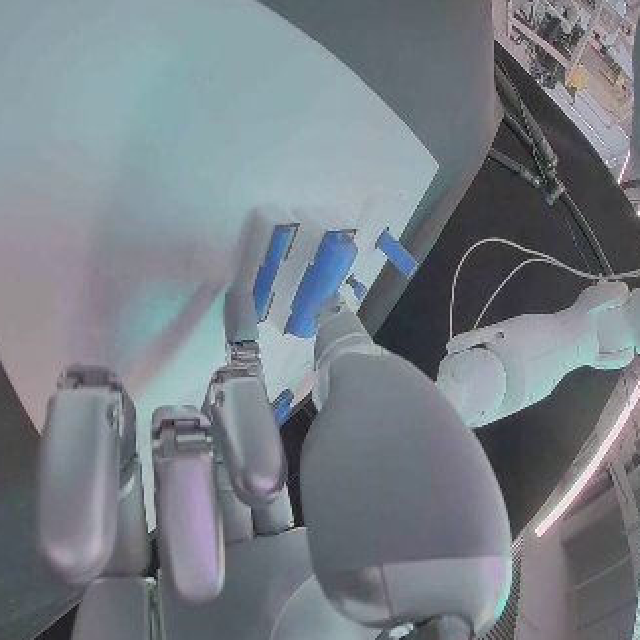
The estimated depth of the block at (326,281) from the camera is 15.6 cm.
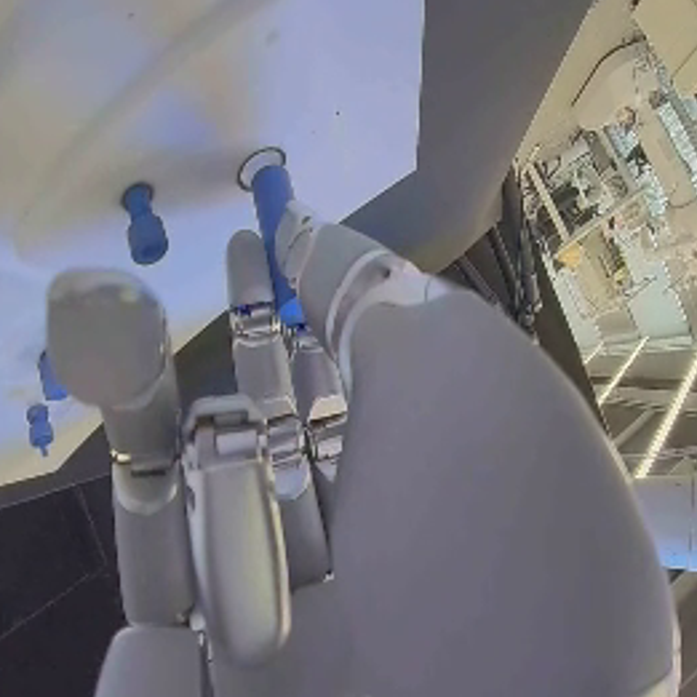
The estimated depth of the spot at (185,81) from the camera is 9.0 cm.
